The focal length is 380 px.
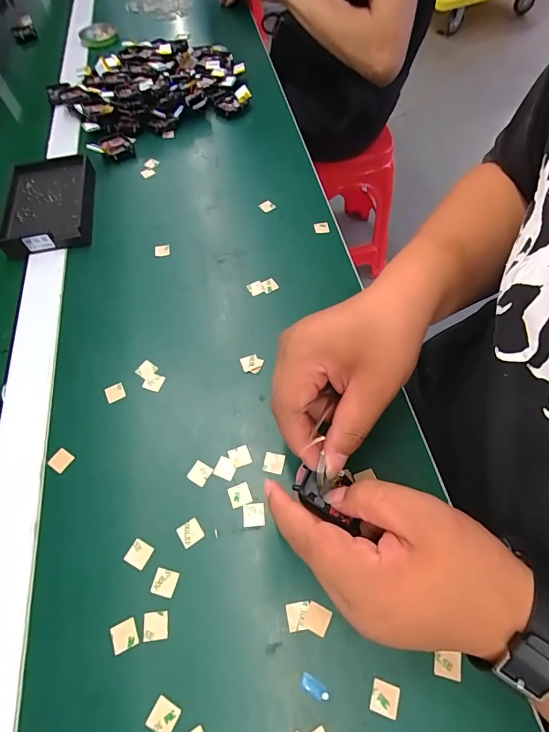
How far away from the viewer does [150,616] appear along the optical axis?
9.86 inches

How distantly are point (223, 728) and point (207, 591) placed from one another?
70 mm

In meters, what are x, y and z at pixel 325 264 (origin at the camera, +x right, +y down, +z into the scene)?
(0.054, -0.107, 0.403)

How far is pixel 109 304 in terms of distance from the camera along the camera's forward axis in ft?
1.217

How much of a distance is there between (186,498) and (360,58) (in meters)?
0.703

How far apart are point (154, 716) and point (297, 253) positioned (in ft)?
1.272

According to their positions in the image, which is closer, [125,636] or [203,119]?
[125,636]

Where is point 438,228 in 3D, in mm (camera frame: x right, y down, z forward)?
(130, -109, 303)

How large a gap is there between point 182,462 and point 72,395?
0.118m

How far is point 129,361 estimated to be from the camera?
344mm

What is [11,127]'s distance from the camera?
55.16 inches

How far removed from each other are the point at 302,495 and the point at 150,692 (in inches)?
5.88

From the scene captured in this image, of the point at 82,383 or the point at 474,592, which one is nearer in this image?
the point at 474,592

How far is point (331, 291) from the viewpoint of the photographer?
0.386 m

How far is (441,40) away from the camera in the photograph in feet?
6.798

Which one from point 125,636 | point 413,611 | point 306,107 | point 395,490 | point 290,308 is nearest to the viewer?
point 413,611

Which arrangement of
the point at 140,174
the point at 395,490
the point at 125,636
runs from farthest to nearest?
the point at 140,174
the point at 125,636
the point at 395,490

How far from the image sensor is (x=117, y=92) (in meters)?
0.517

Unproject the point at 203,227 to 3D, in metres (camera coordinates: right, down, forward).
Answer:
(-0.081, -0.157, 0.432)

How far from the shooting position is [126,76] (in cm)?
54.6

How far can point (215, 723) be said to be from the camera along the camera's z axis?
0.224 metres

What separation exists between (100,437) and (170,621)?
14.6 cm

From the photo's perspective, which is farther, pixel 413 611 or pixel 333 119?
pixel 333 119
